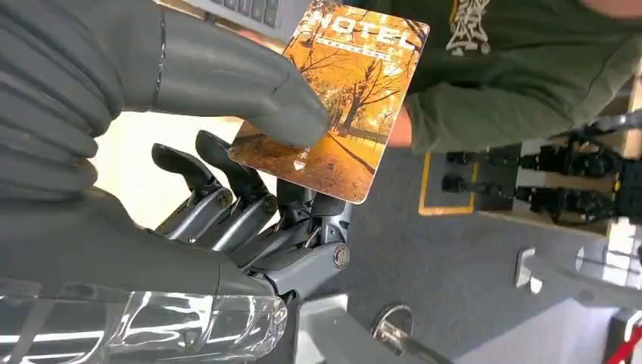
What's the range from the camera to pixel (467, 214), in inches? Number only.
87.9
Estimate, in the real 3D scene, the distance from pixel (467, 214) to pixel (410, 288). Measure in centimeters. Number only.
70.6
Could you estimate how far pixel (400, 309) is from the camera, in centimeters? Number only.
183.6
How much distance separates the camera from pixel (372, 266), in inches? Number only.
66.1
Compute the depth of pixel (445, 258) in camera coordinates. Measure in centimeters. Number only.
211.1
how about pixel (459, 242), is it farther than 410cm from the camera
no
